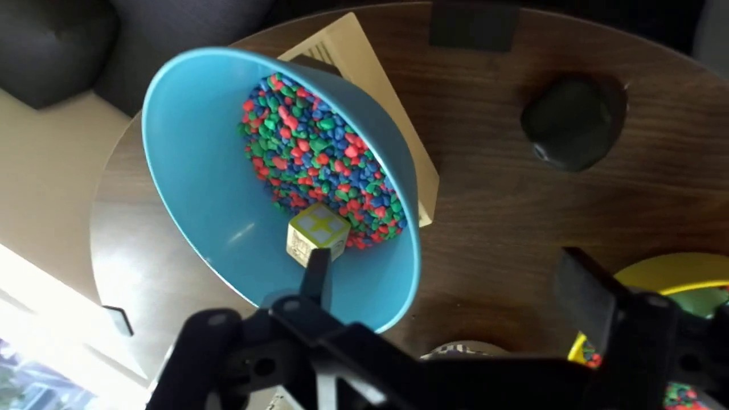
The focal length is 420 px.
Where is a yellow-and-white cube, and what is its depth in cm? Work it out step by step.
Position in the image: (322, 225)
Edge pixels: (294, 258), (338, 214)
Span in the image = √((338 - 294)² + (258 - 214)²) = 62 px
Actual span ≈ 4.0 cm
Distance = focal length · actual span / span in the image = 420 · 4.0 / 62 = 27.1 cm
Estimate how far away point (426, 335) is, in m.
0.418
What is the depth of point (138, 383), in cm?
97.0
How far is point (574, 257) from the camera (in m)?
0.147
